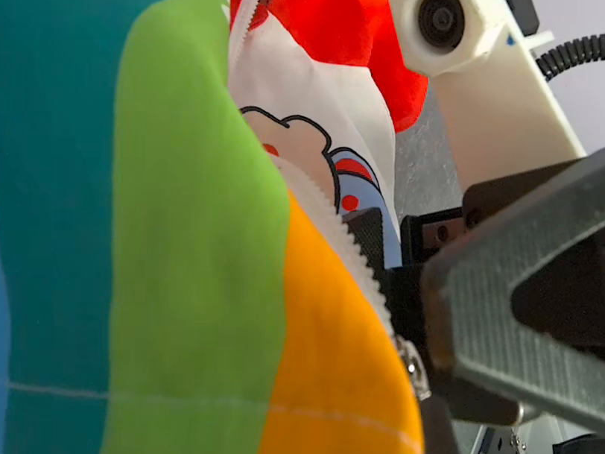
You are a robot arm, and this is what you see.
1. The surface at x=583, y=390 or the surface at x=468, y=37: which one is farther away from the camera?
The surface at x=468, y=37.
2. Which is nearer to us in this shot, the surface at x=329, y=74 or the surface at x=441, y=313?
The surface at x=441, y=313.
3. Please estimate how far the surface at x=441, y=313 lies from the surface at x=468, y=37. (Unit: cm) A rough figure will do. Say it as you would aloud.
Ten centimetres.
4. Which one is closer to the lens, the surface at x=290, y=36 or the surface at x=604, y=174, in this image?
The surface at x=604, y=174.
